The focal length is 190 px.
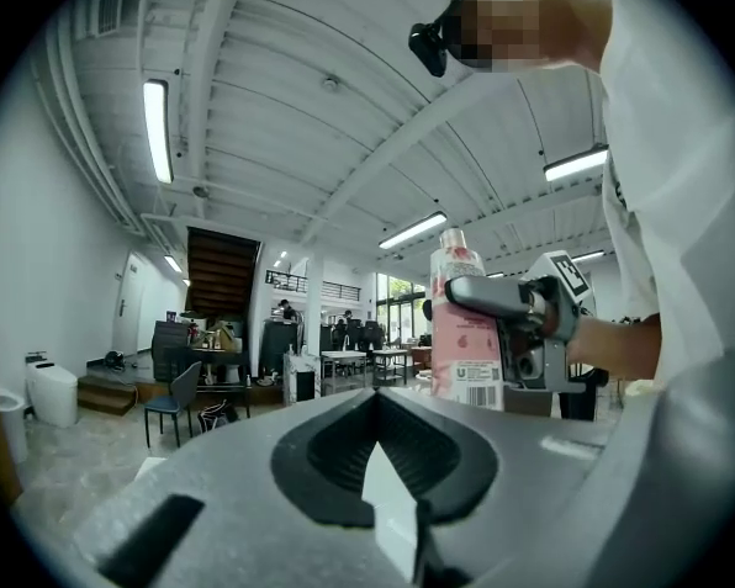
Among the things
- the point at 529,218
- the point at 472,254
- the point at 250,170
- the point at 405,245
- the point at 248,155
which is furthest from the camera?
the point at 405,245

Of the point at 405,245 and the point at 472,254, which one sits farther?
the point at 405,245

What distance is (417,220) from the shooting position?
2838 mm

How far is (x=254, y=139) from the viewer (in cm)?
137.3

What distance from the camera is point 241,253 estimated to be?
326.9 cm

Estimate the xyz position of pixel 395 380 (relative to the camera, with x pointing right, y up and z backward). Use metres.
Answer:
(0.645, -2.003, -4.035)

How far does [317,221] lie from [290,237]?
787 millimetres

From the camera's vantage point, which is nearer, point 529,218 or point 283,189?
point 283,189

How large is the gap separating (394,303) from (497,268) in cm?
297.5

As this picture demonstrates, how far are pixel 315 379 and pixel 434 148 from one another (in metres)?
3.281

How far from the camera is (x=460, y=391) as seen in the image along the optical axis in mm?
130

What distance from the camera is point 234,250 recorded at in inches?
124.39

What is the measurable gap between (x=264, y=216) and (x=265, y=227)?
0.817 feet

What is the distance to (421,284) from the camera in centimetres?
514.0

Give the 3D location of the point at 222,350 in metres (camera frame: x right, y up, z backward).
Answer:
(-1.819, -0.704, -1.926)

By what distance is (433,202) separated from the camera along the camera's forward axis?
2395mm

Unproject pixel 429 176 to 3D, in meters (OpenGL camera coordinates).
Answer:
(0.736, 1.394, -1.943)

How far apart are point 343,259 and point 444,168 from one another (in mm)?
2553

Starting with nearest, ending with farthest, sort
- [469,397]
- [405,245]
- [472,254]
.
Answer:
[469,397]
[472,254]
[405,245]

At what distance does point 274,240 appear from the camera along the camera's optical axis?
9.965 feet

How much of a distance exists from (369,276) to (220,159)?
4.521m

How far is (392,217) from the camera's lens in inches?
110.86

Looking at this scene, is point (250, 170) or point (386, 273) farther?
point (386, 273)
